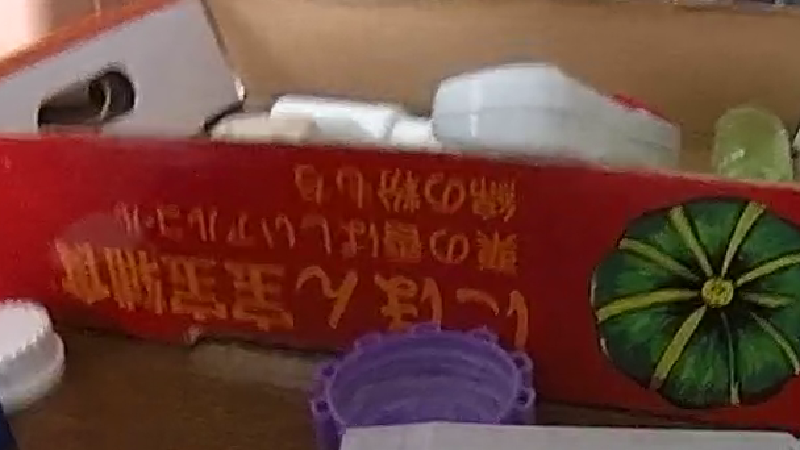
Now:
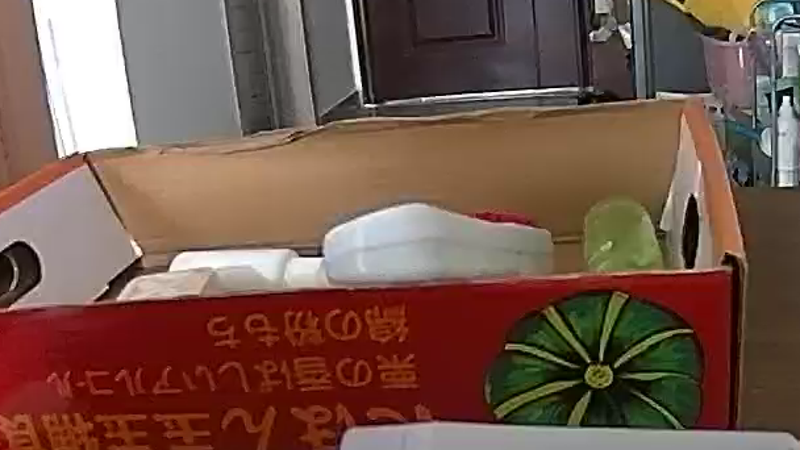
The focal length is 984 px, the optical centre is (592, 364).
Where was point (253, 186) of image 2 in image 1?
[371, 38]
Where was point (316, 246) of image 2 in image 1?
[428, 105]
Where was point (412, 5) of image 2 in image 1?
out of view
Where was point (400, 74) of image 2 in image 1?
out of view
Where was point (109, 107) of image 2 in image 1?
out of view
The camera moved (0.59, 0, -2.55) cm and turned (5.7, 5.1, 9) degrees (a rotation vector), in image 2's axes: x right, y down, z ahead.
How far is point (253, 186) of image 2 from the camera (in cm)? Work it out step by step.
In image 1: (371, 38)
Lens distortion: too large to triangulate
Estimated depth ≈ 47.4 cm
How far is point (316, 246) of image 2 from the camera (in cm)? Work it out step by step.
In image 1: (428, 105)
Lens distortion: too large to triangulate
Estimated depth ≈ 48.6 cm
